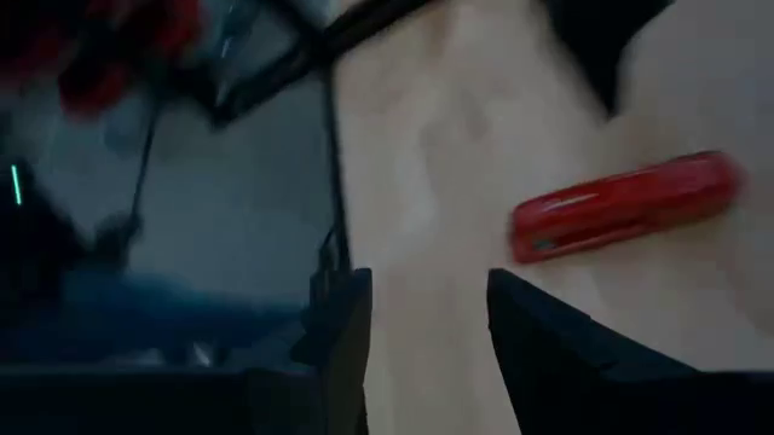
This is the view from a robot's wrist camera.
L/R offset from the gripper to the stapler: right: 18 cm
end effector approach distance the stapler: 20 cm
